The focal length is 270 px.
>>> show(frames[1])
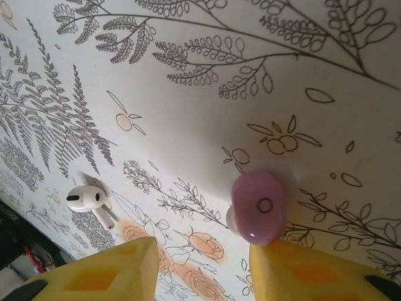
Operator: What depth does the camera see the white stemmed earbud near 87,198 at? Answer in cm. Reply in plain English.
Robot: The distance between the lens and the white stemmed earbud near 87,198 is 15.0 cm.
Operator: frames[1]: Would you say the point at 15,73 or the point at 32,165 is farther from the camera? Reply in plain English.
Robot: Looking at the point at 15,73 and the point at 32,165, the one further back is the point at 32,165.
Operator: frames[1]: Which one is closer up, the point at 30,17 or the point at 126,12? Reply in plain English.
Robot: Between the point at 30,17 and the point at 126,12, the lens is nearest to the point at 126,12.
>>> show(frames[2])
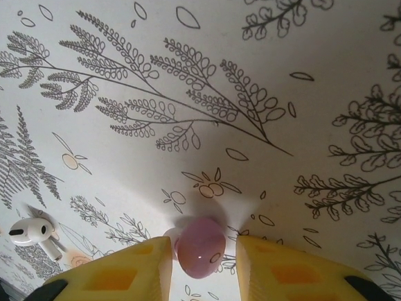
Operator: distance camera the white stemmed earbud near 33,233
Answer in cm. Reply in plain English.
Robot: The white stemmed earbud near 33,233 appears at a camera distance of 14.7 cm.
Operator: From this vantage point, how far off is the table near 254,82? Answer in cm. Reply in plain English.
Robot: In this image, the depth of the table near 254,82 is roughly 6.3 cm.
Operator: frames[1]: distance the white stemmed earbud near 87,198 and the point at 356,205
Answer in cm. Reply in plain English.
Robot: Taking depth into account, the white stemmed earbud near 87,198 and the point at 356,205 are 13.1 cm apart.
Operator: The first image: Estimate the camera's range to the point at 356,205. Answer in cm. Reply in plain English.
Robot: The camera's distance to the point at 356,205 comes out to 7.1 cm.
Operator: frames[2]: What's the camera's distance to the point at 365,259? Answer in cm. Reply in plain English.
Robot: Looking through the camera, the point at 365,259 is about 7.4 cm away.
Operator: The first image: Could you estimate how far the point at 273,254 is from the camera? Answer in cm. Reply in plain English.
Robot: The depth of the point at 273,254 is 7.6 cm.
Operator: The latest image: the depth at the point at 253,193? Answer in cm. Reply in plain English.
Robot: Along the camera's viewing axis, the point at 253,193 is 8.0 cm out.
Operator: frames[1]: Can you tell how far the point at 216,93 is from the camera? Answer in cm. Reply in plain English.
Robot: The camera sees the point at 216,93 at a depth of 7.7 cm.
